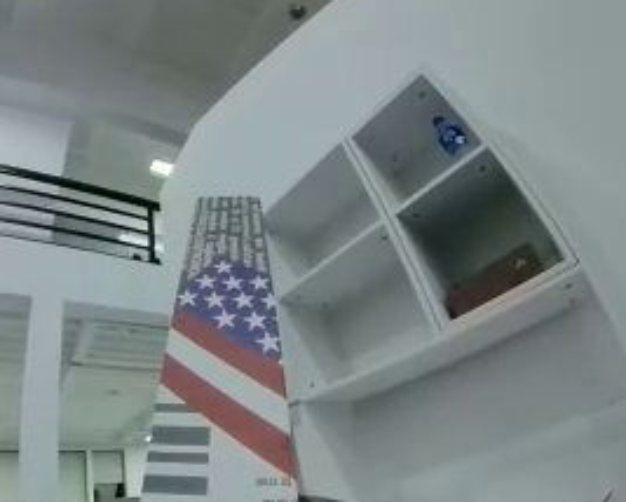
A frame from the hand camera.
dist point (31, 289) to point (116, 369) in cm? Use a full sentence.
Answer:
As the crow flies, point (31, 289) to point (116, 369) is 178 cm.
Tell me the distance from the camera to point (235, 116). In cm, please. Use a full sentence.
Answer:
Point (235, 116) sits 239 cm from the camera.
the depth at point (348, 99) in cm? Use a full sentence.
Answer:
The camera is separated from point (348, 99) by 158 cm.
How much further away from here is point (177, 64) than point (116, 369) in cm? Use a full sentence.
Answer:
The depth offset of point (177, 64) relative to point (116, 369) is 112 cm.
Let me know the depth of point (397, 285). In cm, please. Use a full sentence.
Answer:
The scene depth at point (397, 285) is 112 cm.
Depth order question: does point (31, 289) come after point (193, 151) going away from the camera?
Answer:
nope
